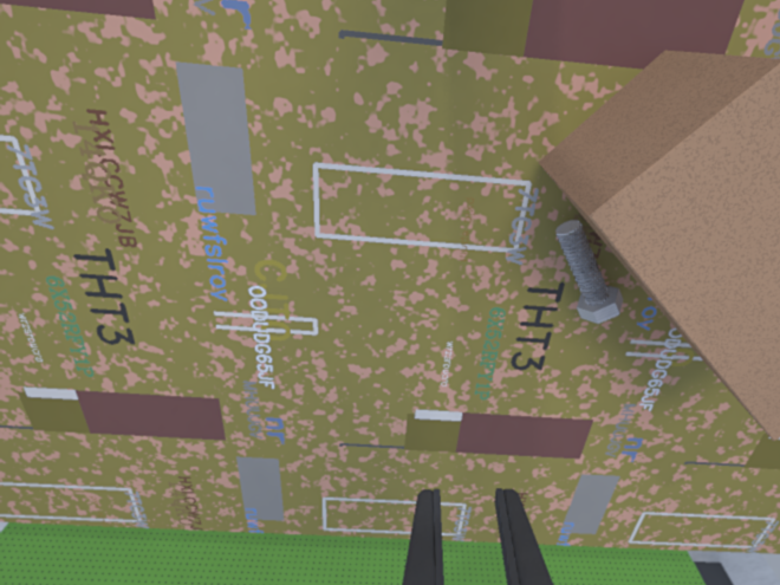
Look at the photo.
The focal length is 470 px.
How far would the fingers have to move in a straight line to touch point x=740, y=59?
19.7cm
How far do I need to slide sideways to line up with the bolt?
right: 9.0cm
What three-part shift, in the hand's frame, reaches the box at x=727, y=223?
right: 11.4cm, up: 4.7cm and forward: 9.4cm
